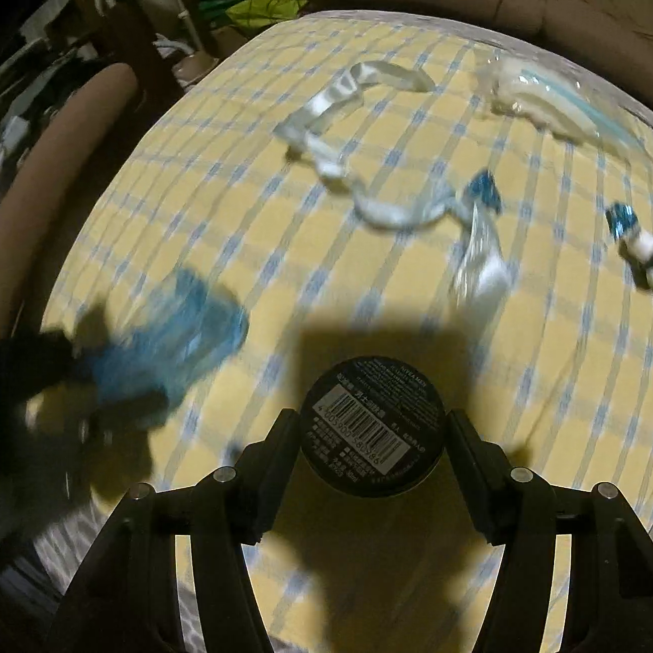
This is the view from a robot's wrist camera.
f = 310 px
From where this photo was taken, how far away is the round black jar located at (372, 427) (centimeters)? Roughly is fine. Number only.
10
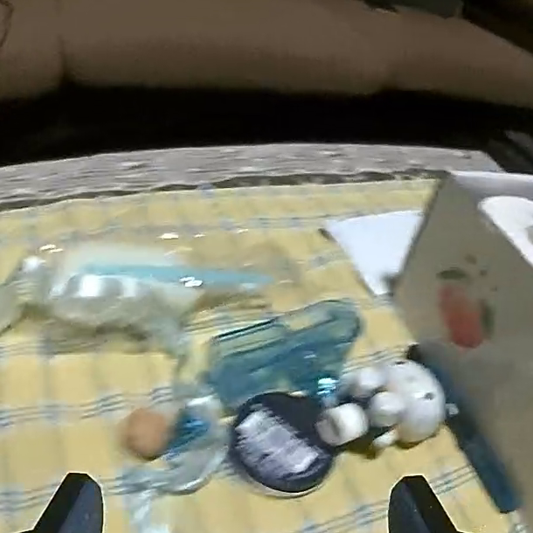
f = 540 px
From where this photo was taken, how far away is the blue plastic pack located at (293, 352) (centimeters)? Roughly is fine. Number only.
28
